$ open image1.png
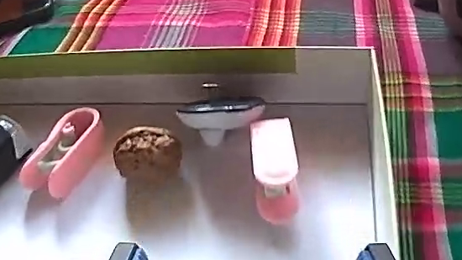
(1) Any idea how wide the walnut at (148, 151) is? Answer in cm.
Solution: 3.1 centimetres
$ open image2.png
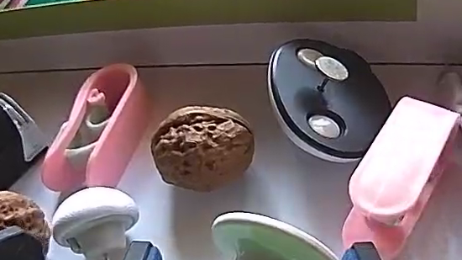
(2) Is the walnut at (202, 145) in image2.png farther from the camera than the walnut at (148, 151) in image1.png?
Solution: nope
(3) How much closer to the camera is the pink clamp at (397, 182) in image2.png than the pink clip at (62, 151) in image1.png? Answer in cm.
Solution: 11.7 centimetres
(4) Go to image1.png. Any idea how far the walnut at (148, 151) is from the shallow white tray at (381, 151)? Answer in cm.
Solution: 9.7 centimetres
